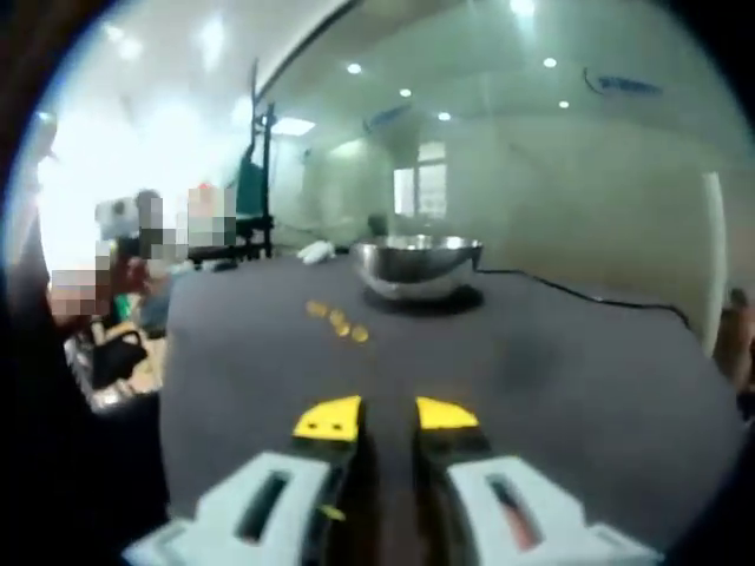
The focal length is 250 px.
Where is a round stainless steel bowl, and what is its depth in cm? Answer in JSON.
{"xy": [405, 268], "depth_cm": 29.2}
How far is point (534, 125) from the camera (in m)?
0.47
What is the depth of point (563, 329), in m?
0.25
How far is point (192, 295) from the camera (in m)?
0.42
